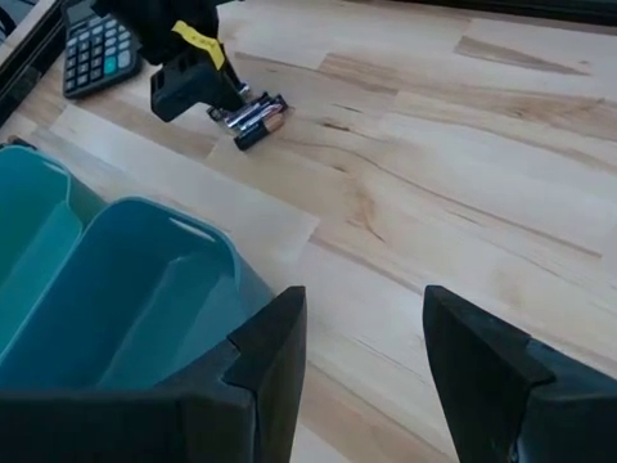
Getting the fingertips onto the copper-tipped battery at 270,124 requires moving 2.3 in left, 0.6 in up and 12.0 in forward.
